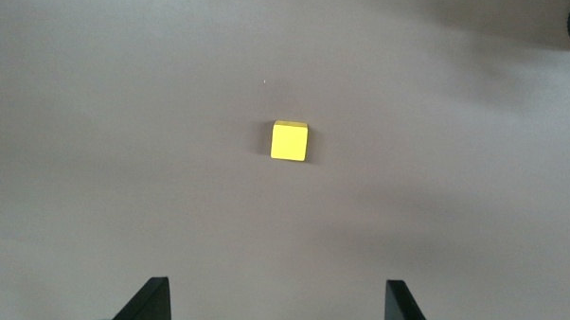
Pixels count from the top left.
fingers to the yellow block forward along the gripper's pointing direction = 0.370 m
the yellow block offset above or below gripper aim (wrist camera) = 0.040 m up
